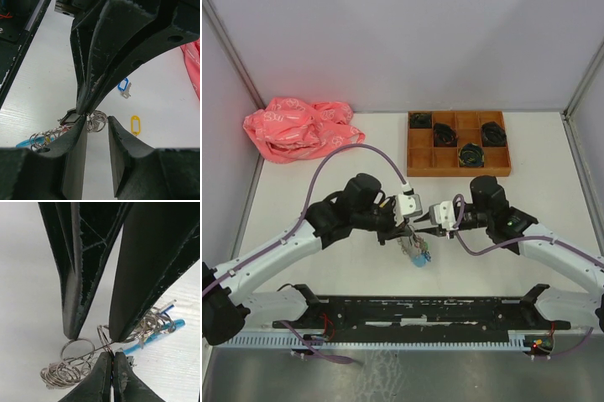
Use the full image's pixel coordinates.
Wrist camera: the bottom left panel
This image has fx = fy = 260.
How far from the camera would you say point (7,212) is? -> 35.4 centimeters from the camera.
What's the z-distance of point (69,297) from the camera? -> 11.1 centimeters from the camera.
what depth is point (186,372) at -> Roughly 30.7 centimeters.
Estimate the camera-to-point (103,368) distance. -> Its depth is about 11.0 centimeters.
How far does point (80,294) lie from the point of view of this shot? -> Close to 9.9 centimeters.
